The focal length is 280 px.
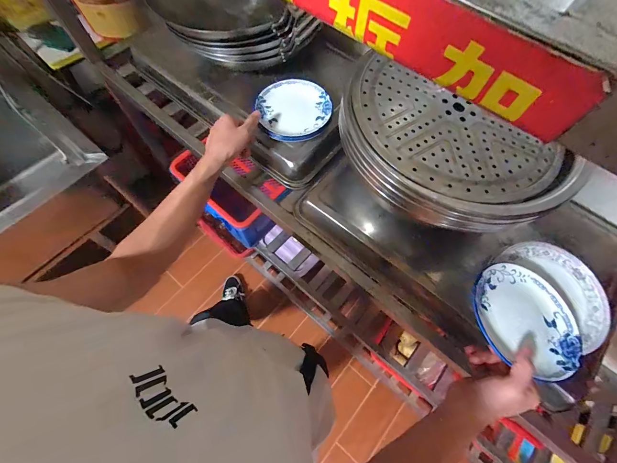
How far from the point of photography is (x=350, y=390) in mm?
1275

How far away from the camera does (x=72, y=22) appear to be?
0.736 meters

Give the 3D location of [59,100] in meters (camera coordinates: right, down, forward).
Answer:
(-0.845, -0.444, 0.958)

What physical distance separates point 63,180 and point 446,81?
3.311 ft

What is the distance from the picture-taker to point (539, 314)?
0.415 metres

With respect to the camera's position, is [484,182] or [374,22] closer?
[374,22]

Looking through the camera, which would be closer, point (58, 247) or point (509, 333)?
point (509, 333)

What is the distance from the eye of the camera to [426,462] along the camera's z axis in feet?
1.175

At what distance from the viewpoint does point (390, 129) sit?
1.325 feet

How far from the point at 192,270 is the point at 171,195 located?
3.356ft

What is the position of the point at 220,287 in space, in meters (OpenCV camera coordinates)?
(-0.442, 0.279, 1.415)

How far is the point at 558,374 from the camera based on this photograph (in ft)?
1.195

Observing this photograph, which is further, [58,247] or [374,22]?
[58,247]

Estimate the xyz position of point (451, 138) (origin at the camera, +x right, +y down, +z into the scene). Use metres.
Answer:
(0.206, -0.135, 0.408)

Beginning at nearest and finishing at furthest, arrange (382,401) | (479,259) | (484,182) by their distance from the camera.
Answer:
(484,182) < (479,259) < (382,401)

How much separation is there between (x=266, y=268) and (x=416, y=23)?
1.307 metres

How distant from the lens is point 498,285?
0.423 metres

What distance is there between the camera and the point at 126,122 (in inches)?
42.16

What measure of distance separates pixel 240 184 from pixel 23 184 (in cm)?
102.3

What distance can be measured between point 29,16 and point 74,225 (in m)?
0.646

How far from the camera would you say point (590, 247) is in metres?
0.512

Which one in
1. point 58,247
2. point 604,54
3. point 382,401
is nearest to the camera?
point 604,54

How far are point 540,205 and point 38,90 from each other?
1.360m
